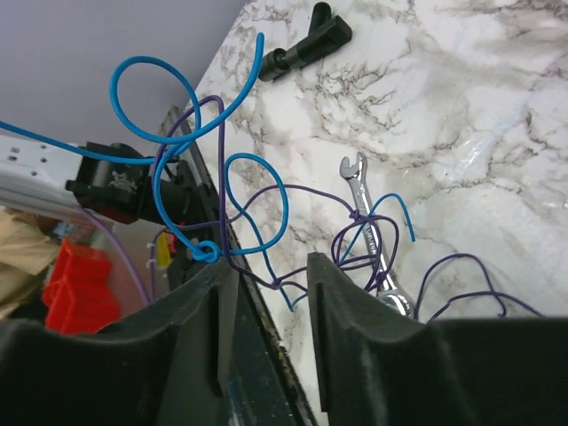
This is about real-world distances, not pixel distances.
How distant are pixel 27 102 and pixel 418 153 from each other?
26.39 inches

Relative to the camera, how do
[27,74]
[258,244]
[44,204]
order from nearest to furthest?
[258,244], [44,204], [27,74]

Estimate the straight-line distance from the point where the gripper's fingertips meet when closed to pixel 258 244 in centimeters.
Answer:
21.8

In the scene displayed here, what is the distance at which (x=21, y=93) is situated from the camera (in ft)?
1.94

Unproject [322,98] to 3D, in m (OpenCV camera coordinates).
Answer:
(0.037, -0.118, 0.354)

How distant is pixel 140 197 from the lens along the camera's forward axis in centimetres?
43.8

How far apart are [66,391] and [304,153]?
1.067 ft

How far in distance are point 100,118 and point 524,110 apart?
2.260 feet

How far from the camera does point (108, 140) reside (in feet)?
2.28

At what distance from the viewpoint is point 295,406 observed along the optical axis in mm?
272

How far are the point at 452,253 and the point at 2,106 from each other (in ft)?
2.41

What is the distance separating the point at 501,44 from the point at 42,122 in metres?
0.72

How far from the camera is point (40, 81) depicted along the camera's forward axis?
59.2 cm

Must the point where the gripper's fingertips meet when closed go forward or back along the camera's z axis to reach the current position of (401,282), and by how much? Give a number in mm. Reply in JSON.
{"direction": "forward", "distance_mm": 87}

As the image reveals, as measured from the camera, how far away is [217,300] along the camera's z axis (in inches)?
4.11

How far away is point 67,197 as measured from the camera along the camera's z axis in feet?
1.33

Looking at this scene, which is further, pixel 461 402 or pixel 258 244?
pixel 258 244

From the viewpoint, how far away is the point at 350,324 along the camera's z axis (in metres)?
0.07

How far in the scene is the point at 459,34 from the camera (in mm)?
256

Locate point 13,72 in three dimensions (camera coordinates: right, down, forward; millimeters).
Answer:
(-452, -236, 571)

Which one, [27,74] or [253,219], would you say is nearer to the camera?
[253,219]

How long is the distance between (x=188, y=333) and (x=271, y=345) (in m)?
0.25

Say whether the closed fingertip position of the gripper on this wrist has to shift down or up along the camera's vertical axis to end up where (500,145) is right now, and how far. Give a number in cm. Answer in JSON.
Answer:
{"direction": "up", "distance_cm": 6.3}

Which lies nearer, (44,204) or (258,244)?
(258,244)

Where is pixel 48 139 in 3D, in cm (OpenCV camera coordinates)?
(-27.4, -8.7, 39.7)

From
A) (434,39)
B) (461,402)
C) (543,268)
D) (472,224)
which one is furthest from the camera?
(434,39)

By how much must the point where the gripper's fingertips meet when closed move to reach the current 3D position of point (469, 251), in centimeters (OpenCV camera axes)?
(11.7, 0.3, 6.0)
